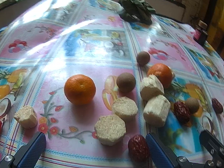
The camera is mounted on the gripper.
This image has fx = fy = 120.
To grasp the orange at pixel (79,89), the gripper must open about 3.3 centimeters.
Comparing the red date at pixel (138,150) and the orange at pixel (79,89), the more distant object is the orange.
